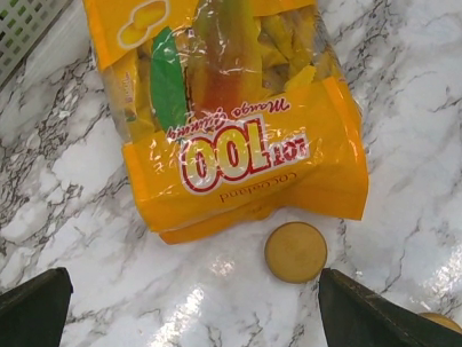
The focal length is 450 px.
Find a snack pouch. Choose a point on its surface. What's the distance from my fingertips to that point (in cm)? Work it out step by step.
Where the fingertips would meet: pixel (192, 279), depth ≈ 14.9 cm
Snack pouch: pixel (237, 117), depth ≈ 23.5 cm
Forward = object depth - fingertip depth = 23.5 - 14.9 = 8.6 cm
Right of the fingertips ≈ 2.0 cm
Down from the fingertips ≈ -7.4 cm
Distance = √(forward² + right² + down²) = √(8.6² + 2.0² + (-7.4)²) = 11.5 cm
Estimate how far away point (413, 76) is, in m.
0.298
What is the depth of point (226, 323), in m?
0.298
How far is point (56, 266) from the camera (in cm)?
31.8
